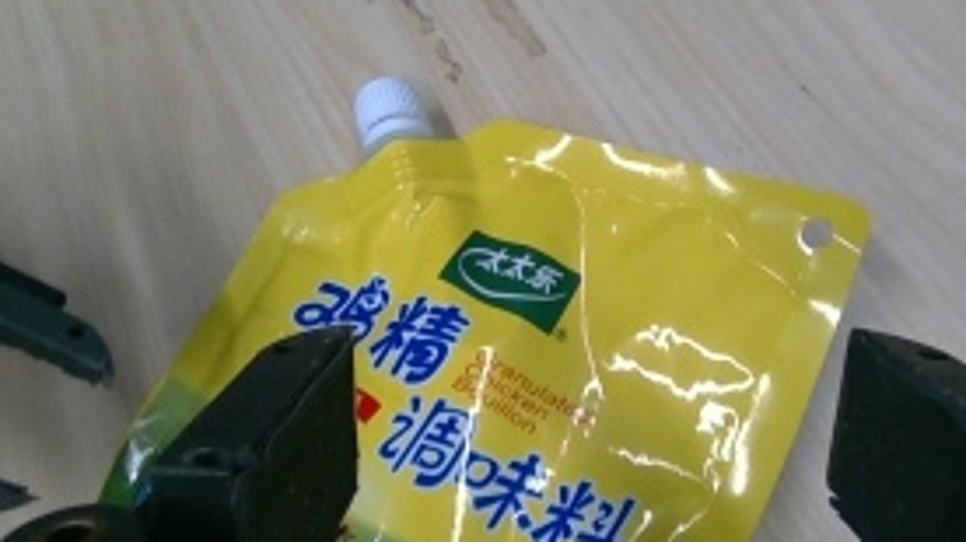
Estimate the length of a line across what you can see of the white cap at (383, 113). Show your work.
Physical size: about 1.9 cm
Edges: (357, 121), (421, 102)
Size in the image = sqrt((421 - 357)^2 + (121 - 102)^2) = 67 px
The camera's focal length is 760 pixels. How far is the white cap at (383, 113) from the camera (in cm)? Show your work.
Distance from the camera = focal length * physical size / size in the image = 760 * 1.9 / 67 = 21.6 cm
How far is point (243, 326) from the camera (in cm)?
20.4
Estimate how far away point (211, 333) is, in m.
0.207
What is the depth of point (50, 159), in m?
0.259
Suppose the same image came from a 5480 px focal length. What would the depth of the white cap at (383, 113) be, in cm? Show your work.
Distance from the camera = focal length * physical size / size in the image = 5480 * 1.9 / 67 = 155.4 cm
